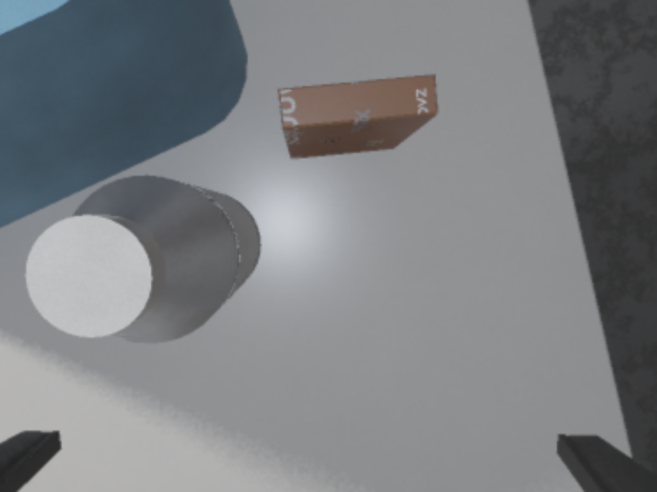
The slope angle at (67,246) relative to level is 0°.
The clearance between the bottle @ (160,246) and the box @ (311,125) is 3.5 centimetres.
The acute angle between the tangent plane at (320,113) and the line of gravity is 89°.
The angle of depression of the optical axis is 86°.
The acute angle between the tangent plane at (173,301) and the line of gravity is 26°.
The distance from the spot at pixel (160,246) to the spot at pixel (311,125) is 7.0 centimetres.
